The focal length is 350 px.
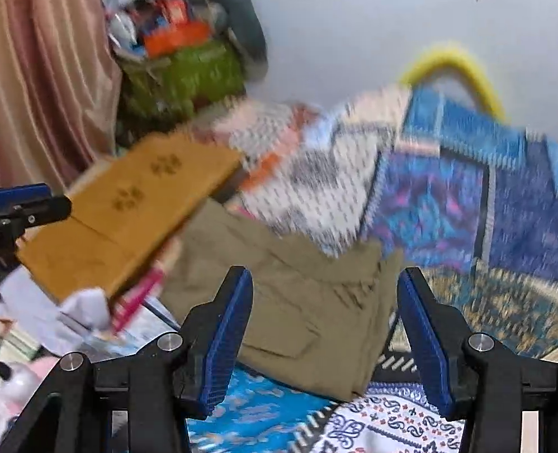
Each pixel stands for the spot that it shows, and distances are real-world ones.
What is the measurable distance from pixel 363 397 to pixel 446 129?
1.721ft

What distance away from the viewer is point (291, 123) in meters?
0.95

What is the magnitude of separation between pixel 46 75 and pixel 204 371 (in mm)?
1676

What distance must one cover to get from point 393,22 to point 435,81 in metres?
0.30

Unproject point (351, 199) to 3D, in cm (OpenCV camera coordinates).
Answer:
(12.5, -4.7, 58.3)

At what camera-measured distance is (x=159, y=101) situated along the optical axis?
57.26 inches

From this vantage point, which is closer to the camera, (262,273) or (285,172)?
(262,273)

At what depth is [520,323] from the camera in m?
0.30

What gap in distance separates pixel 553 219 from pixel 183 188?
27.74 inches

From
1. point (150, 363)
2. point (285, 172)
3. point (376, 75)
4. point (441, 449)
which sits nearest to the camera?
point (150, 363)

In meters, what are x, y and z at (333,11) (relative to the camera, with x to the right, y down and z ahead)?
(0.212, -0.912, 1.251)

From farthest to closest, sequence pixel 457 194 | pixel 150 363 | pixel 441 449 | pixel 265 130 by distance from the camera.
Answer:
pixel 265 130 → pixel 457 194 → pixel 441 449 → pixel 150 363

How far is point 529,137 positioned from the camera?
1.820ft

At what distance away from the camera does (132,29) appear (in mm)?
1418

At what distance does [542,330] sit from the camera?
0.29m

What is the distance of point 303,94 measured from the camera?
5.249ft

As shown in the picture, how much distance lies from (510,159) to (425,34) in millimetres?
884

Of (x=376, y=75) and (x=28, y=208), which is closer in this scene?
(x=28, y=208)

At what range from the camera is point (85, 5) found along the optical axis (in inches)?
48.33

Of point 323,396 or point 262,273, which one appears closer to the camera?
point 323,396

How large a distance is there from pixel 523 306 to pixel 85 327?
2.013 feet

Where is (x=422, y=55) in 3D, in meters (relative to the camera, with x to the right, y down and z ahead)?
(0.574, -0.693, 1.193)

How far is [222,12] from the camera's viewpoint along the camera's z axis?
1311 millimetres
